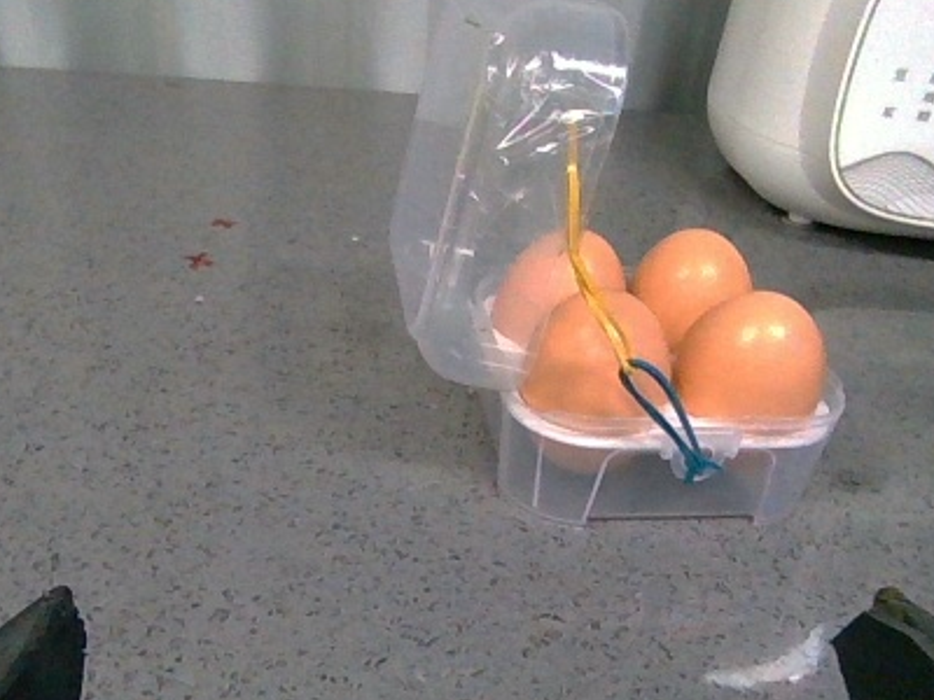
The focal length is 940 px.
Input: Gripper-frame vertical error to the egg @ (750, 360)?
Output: Down 4cm.
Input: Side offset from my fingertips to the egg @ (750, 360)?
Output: Right 9cm.
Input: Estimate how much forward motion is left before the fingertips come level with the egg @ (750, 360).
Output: 15cm.
